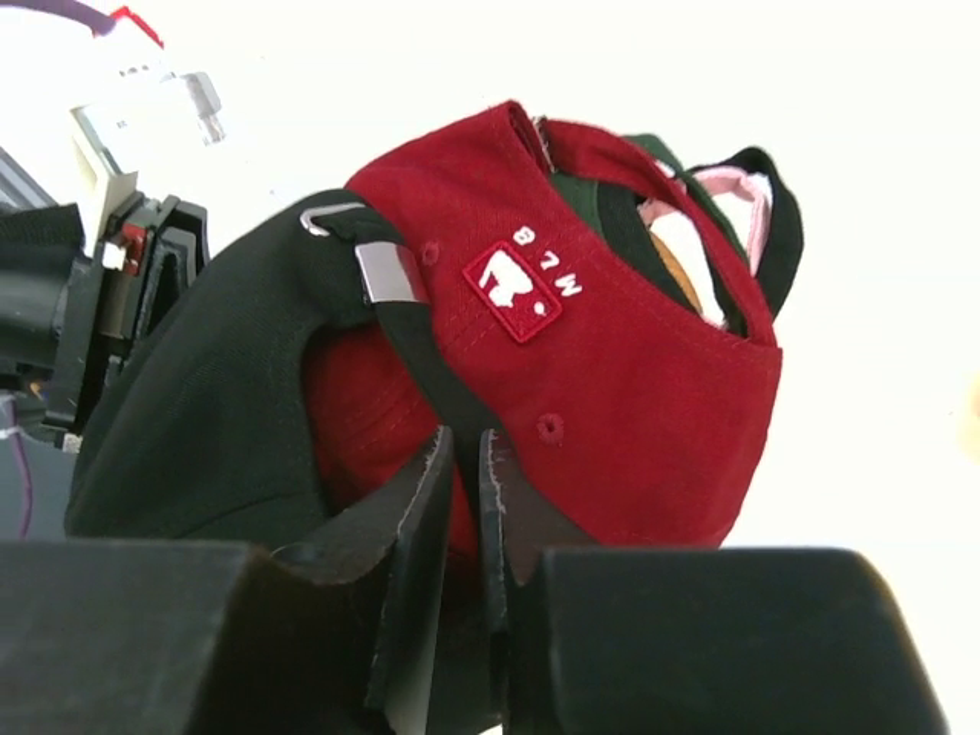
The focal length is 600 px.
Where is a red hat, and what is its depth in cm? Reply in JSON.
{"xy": [631, 405], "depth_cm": 17.2}
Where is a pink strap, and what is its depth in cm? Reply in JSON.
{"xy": [720, 179], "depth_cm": 20.7}
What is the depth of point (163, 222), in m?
0.241
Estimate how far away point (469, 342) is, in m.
0.169
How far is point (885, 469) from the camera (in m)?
0.363
